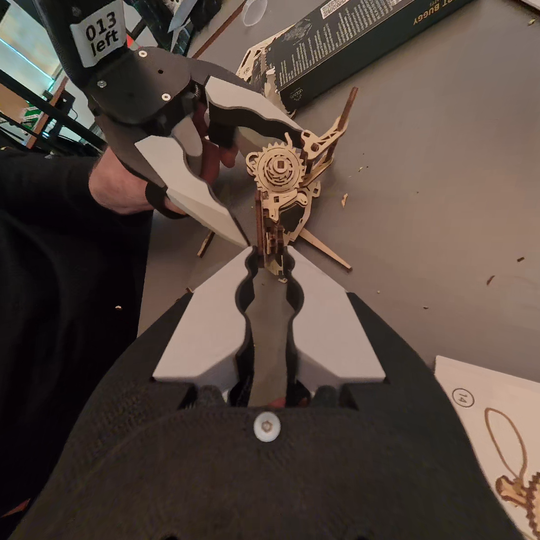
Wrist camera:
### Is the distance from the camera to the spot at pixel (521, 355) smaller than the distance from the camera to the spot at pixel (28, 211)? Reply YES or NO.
YES

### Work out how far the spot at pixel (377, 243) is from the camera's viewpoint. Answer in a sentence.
The spot at pixel (377, 243) is at a depth of 0.145 metres.

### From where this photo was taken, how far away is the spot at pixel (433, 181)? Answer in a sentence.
From the lens, the spot at pixel (433, 181) is about 0.139 metres away.

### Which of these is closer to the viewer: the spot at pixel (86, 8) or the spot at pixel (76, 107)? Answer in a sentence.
From the camera's viewpoint, the closer of the spot at pixel (86, 8) and the spot at pixel (76, 107) is the spot at pixel (86, 8).

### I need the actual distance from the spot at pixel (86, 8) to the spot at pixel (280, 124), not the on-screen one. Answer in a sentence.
Going straight from the spot at pixel (86, 8) to the spot at pixel (280, 124) covers 0.125 metres.

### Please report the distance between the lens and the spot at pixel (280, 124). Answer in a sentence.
In camera coordinates, the spot at pixel (280, 124) has a depth of 0.176 metres.

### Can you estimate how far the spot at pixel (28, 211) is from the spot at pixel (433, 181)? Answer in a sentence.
Between the spot at pixel (433, 181) and the spot at pixel (28, 211), the distance is 0.389 metres.

